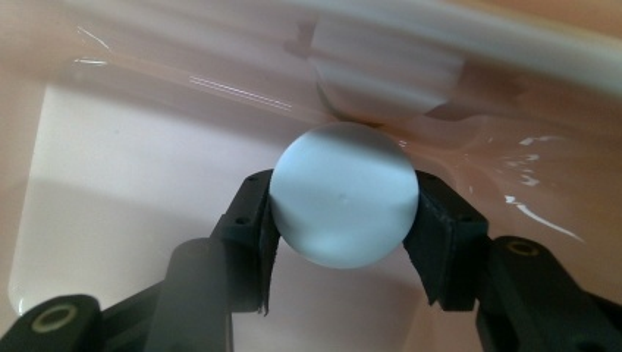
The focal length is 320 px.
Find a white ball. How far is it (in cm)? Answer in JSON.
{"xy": [344, 187], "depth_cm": 8.3}
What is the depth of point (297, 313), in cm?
16.3
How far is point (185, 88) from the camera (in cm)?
15.0
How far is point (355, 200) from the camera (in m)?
0.082
